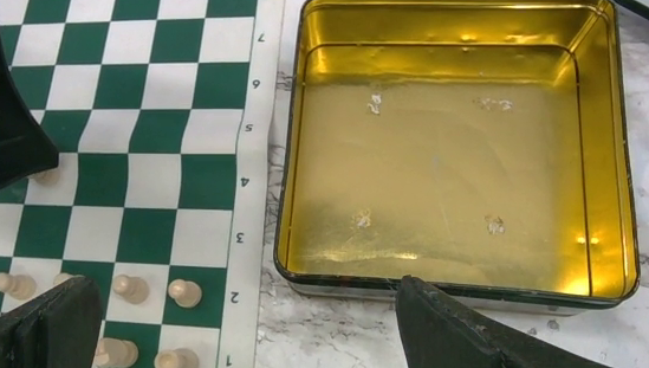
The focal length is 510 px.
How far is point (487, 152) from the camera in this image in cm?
32.6

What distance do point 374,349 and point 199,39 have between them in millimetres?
243

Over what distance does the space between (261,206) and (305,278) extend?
0.078 metres

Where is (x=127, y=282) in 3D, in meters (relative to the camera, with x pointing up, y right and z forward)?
(-0.057, -0.114, 0.283)

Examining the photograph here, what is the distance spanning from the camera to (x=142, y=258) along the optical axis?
31.3cm

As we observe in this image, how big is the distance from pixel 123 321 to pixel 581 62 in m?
0.321

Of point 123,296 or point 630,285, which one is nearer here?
point 630,285

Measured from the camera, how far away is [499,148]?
327mm

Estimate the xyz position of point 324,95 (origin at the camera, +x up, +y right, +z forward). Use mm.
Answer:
(58, -1, 344)

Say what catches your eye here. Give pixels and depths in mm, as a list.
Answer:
- empty gold tin (459, 150): 327 mm

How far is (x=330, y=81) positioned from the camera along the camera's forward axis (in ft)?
1.142

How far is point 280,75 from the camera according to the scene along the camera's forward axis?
0.354m

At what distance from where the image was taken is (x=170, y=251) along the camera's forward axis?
31.4 cm

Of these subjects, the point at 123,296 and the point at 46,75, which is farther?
the point at 46,75

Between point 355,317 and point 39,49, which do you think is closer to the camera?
point 355,317

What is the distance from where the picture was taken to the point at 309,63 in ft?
1.121

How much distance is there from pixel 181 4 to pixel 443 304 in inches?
13.20

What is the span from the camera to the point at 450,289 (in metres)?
0.254
